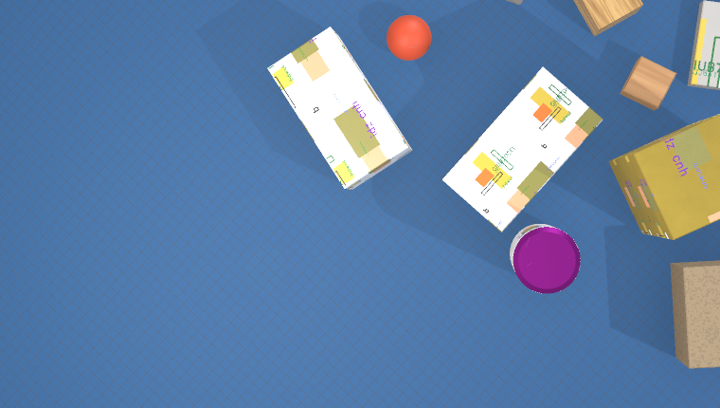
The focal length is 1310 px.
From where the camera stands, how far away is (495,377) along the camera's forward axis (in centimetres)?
117.5

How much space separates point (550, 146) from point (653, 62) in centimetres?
12.1

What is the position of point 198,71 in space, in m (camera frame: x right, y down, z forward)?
(-0.148, -0.121, 1.199)

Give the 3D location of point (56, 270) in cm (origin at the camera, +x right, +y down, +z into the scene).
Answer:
(-28.1, 6.2, 121.3)

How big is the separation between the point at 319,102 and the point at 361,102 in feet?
0.117

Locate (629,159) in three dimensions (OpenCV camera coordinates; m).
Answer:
(0.207, -0.034, 1.010)

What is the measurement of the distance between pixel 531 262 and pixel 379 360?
0.690ft

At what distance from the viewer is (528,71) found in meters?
1.171

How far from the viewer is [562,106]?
110.0 centimetres

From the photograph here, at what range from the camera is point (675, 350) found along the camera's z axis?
1.157 metres

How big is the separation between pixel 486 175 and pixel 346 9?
20.9 centimetres

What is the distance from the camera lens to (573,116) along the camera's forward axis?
1.099 metres

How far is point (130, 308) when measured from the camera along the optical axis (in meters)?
1.206

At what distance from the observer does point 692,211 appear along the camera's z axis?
0.965m

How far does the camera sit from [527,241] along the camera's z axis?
103.9cm

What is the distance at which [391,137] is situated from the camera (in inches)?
43.71

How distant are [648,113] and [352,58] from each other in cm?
26.6

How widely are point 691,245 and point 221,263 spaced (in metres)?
0.420

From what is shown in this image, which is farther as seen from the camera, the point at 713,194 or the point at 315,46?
the point at 315,46
